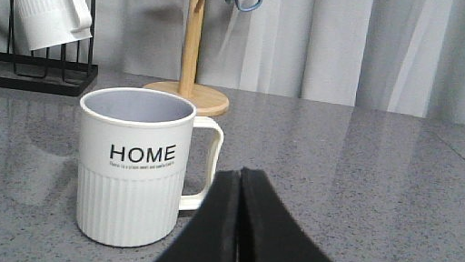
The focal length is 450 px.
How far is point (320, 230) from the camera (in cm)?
39.0
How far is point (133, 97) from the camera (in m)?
0.36
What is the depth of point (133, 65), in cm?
78.1
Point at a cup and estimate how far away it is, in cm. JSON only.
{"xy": [134, 128], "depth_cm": 29.2}
